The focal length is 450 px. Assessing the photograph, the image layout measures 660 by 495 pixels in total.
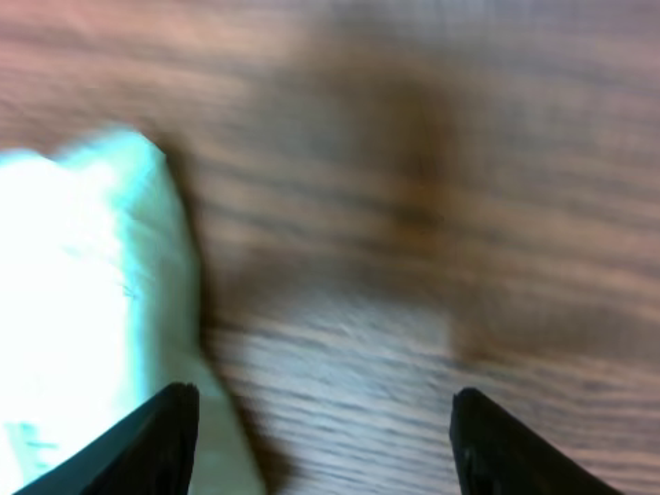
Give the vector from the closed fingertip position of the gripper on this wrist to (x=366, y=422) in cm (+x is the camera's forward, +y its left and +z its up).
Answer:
(2.2, -1.0, -1.2)

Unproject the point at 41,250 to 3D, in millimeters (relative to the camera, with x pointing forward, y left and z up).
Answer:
(104, 68, -1)

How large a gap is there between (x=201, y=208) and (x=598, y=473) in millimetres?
119

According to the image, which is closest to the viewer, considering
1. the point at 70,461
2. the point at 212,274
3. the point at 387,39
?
the point at 70,461

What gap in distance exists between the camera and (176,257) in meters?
0.106

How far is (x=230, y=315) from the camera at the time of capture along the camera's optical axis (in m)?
0.113

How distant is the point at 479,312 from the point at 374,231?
0.102 feet

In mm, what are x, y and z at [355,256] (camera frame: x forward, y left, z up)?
(103, -6, -2)

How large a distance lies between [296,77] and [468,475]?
86 mm

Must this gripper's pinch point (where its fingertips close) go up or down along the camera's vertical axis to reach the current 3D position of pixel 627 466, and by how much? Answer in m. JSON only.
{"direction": "down", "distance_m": 0.020}

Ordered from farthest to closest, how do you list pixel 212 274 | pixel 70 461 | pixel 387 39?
pixel 212 274
pixel 387 39
pixel 70 461

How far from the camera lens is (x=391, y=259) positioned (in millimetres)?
102

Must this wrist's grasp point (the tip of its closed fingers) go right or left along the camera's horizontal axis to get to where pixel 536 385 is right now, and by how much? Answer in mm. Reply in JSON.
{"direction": "right", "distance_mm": 51}

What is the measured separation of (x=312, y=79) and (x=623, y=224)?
7.2 centimetres

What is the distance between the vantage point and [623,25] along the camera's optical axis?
0.082 m

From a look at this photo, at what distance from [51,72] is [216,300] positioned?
0.065 metres

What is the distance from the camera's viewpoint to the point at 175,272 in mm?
107

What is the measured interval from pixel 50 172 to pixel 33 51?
0.090ft

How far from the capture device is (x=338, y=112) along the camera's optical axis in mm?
94

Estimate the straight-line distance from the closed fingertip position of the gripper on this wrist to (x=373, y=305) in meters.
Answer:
0.026

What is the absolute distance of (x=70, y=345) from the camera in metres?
0.109

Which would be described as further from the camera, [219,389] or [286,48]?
[219,389]

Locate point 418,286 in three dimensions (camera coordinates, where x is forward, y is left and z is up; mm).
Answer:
(104, -21, -9)

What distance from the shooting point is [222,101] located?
3.80 inches

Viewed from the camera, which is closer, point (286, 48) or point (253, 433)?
point (286, 48)

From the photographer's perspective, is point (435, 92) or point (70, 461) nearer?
point (70, 461)

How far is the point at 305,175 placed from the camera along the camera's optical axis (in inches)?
3.90
